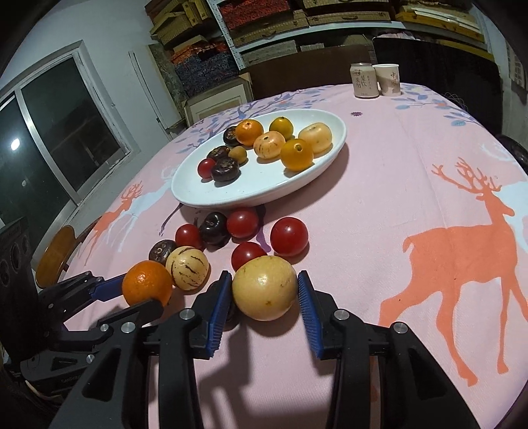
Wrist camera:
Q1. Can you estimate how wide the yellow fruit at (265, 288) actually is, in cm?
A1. 4 cm.

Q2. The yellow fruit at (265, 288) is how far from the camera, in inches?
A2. 4 in.

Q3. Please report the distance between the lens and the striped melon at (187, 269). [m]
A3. 0.16 m.

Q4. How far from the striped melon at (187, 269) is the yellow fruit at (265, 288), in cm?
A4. 8 cm.

